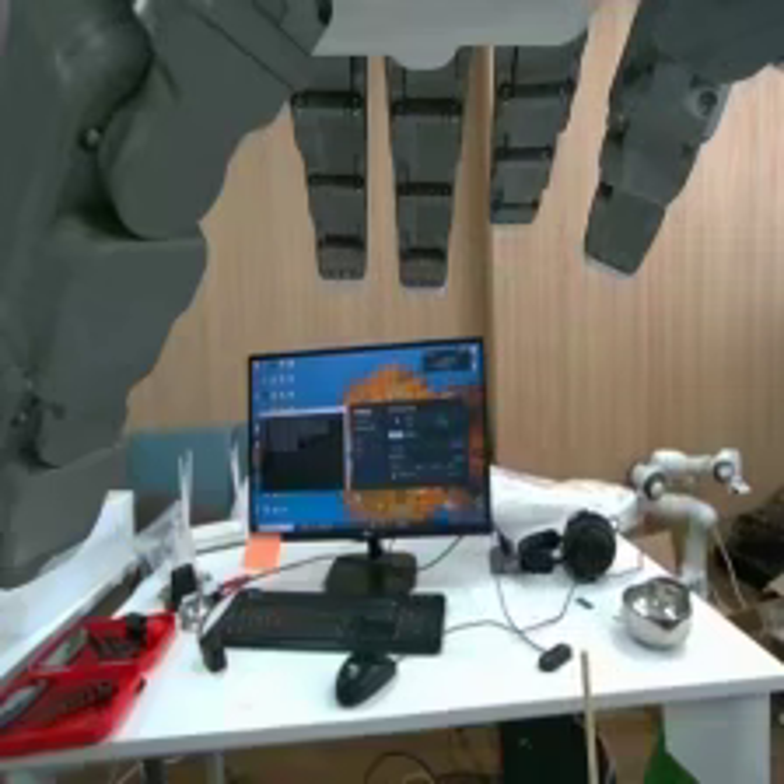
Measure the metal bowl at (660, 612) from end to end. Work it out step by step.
True size ~ 11.0 cm
Edges: (624, 612), (691, 612)
Apparent size = 691 - 624 = 67 px
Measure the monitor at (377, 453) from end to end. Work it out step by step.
True size ~ 54.3 cm
Edges: (250, 453), (488, 453)
Apparent size = 488 - 250 = 238 px
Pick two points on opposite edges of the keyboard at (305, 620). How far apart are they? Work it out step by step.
True size ~ 43.4 cm
Edges: (222, 617), (442, 626)
Apparent size = sqrt((442 - 222)**2 + (626 - 617)**2) = 220 px
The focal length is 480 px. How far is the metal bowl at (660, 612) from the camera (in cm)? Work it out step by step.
Depth = focal length * true size / apparent size = 480 * 11.0 / 67 = 78.8 cm
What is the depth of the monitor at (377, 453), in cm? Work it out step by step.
Depth = focal length * true size / apparent size = 480 * 54.3 / 238 = 109.5 cm
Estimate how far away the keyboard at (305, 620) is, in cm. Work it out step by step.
Depth = focal length * true size / apparent size = 480 * 43.4 / 220 = 94.7 cm
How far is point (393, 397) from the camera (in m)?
1.08
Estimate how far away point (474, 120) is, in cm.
272.5
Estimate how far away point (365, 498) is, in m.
1.08
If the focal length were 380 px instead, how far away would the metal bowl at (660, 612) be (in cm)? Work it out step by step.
Depth = focal length * true size / apparent size = 380 * 11.0 / 67 = 62.4 cm
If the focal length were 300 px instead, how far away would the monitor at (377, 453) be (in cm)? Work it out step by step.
Depth = focal length * true size / apparent size = 300 * 54.3 / 238 = 68.4 cm
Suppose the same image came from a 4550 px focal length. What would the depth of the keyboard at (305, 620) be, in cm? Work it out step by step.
Depth = focal length * true size / apparent size = 4550 * 43.4 / 220 = 897.6 cm
